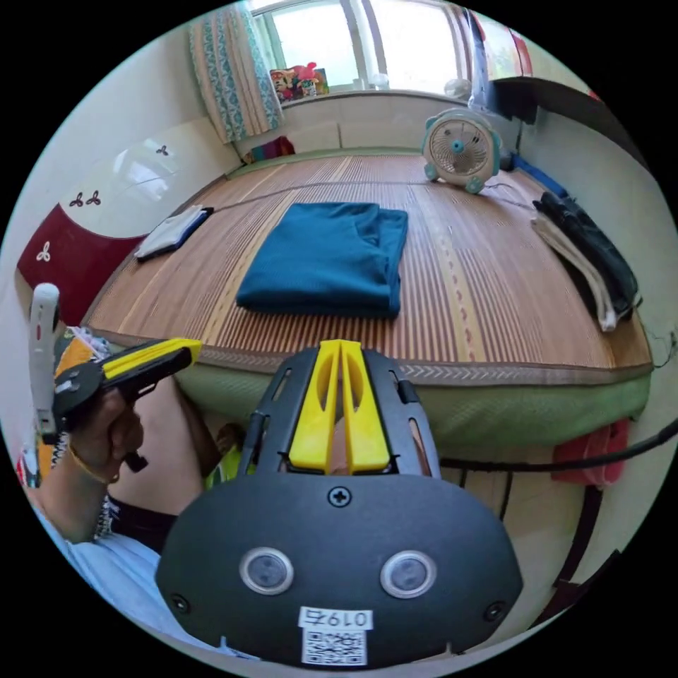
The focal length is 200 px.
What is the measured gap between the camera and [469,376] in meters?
0.236

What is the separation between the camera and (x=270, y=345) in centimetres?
31.6

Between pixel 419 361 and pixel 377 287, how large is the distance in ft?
0.402

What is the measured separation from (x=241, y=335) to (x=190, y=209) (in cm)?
96.3

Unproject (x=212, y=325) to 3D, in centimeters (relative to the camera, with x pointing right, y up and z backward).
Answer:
(-26.0, 4.0, -35.8)

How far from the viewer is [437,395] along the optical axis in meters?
0.245

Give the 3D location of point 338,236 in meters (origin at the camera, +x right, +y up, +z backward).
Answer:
(0.000, 0.226, -0.379)

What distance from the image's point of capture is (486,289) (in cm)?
29.7

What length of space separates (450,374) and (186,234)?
1.067m

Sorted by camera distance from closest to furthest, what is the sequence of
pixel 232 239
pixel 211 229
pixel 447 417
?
1. pixel 447 417
2. pixel 232 239
3. pixel 211 229

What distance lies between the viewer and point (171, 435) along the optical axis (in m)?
0.275

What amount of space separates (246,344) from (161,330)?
290 millimetres

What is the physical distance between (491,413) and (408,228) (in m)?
0.429

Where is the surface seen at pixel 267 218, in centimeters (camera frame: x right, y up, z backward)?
(-22.9, 40.4, -53.4)

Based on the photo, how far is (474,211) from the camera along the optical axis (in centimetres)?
44.3

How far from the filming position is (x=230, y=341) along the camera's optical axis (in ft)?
1.103

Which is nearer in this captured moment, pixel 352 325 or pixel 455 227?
pixel 352 325

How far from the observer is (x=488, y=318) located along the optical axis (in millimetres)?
271

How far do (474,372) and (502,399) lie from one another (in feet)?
0.200

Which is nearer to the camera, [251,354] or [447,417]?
[447,417]

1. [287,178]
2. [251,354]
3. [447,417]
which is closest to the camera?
[447,417]

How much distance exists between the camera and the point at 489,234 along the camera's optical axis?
379 mm

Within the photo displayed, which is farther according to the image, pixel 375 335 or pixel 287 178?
pixel 287 178
